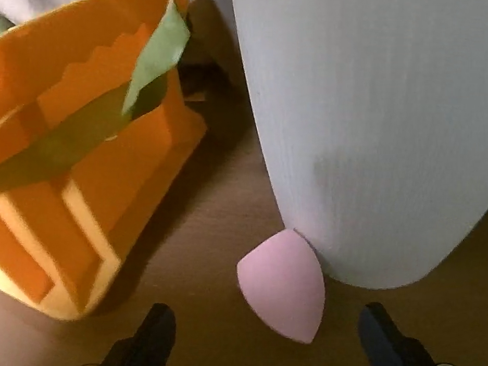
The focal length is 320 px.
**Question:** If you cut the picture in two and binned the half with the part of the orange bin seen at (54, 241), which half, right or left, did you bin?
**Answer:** left

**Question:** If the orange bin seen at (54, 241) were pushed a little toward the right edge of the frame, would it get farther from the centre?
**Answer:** no

